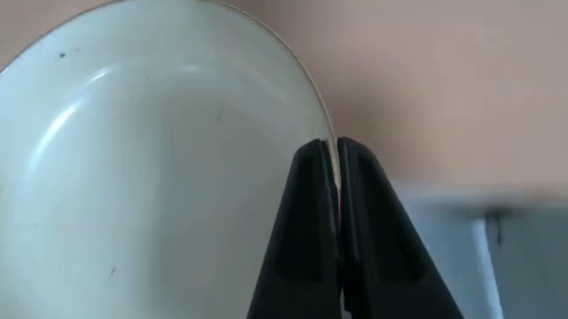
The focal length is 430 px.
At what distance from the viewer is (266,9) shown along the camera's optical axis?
10.10 inches

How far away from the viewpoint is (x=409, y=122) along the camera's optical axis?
21.5 centimetres

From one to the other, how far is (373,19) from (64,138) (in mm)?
167

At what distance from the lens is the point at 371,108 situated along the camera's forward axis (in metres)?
0.222

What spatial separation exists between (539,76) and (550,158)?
42 mm

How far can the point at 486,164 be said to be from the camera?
0.199 m

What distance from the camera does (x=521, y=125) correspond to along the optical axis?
200 mm

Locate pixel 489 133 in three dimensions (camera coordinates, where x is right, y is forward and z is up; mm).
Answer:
(100, 203, 13)

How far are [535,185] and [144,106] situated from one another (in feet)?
0.578

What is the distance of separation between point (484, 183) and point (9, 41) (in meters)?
0.321

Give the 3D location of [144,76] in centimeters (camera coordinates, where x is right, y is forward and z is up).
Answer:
(-5.7, 18.0, 3.4)

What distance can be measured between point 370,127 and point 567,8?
0.116m

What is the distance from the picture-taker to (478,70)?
0.213m

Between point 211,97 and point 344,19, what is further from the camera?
point 344,19

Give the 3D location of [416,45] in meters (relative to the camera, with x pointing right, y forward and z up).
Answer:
(0.071, 0.226, 0.061)

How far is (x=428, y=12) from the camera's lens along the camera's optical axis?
229 mm

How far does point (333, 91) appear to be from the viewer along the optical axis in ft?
0.757

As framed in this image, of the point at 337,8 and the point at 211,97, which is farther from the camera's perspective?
the point at 337,8

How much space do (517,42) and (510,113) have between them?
39 mm

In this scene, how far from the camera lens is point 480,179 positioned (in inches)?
7.79
